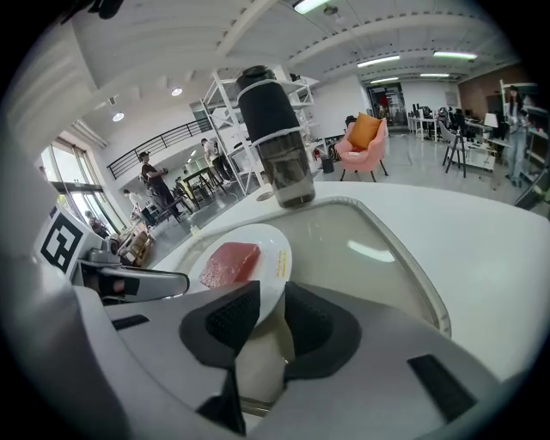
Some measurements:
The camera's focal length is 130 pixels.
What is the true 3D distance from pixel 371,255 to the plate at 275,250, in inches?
My estimate is 4.2 inches.
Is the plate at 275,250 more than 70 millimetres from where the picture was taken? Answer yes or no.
yes
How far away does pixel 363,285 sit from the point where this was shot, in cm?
Close to 9.8 centimetres.
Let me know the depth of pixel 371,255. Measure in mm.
117 millimetres from the camera.
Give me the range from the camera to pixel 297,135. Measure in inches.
About 7.3 inches.
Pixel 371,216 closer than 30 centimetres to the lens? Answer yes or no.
yes
